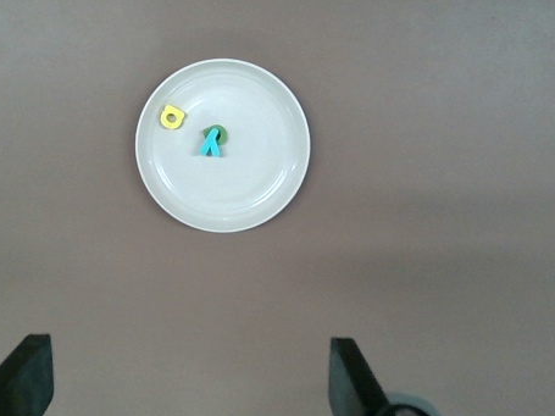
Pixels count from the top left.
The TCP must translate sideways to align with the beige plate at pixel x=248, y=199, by 4.1 centimeters to the right.
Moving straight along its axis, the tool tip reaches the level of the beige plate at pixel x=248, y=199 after 40.1 centimeters.
